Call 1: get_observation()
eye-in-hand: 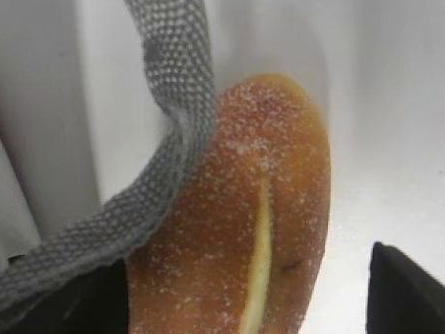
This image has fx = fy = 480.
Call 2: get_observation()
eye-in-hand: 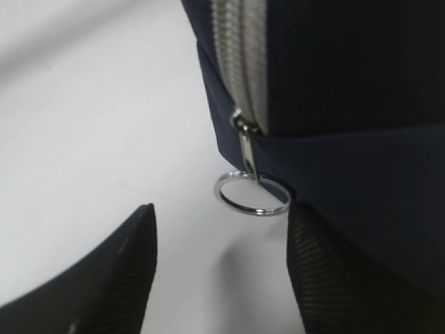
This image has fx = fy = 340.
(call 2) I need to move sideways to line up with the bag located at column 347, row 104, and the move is 1 in right.
